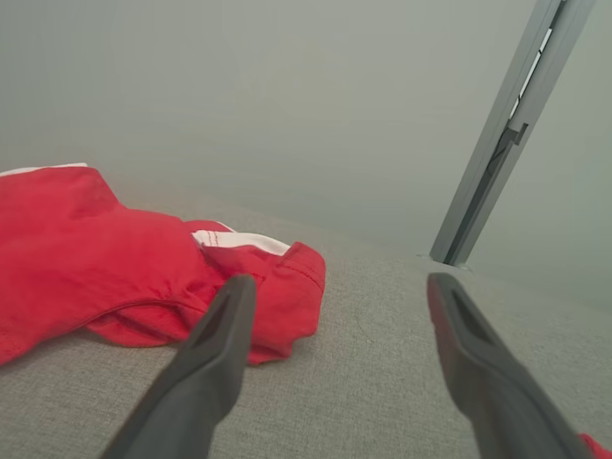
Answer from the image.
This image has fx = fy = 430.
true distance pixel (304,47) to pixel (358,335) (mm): 508
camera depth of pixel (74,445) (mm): 199
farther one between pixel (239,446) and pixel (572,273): pixel (572,273)
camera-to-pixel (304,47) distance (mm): 671
